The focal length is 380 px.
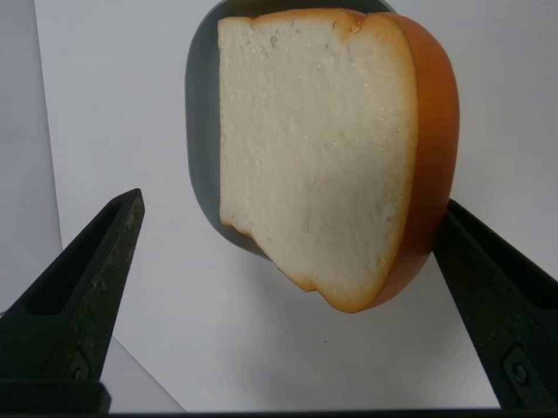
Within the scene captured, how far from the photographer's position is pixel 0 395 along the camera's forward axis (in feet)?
0.17

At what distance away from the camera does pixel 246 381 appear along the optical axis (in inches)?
11.91

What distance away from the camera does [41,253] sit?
1.469 feet

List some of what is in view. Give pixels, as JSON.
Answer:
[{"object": "bread", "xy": [311, 162]}]

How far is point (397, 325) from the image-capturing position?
0.664 ft

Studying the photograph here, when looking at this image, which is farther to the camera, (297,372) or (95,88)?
(95,88)

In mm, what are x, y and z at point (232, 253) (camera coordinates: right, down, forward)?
(-34, 32, 268)

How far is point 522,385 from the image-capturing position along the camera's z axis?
8.0 cm

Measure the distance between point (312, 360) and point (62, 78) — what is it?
13.50 inches

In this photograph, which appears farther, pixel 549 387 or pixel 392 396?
pixel 392 396

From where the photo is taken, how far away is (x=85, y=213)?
1.315ft

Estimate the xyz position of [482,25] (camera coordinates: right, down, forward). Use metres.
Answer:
(0.075, -0.068, 0.143)

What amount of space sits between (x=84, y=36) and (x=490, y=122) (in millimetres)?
316

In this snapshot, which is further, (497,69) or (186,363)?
(186,363)

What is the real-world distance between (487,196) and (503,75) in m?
0.05

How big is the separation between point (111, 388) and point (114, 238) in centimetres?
37.0

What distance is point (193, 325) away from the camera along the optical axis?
0.33m

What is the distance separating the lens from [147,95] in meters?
0.28
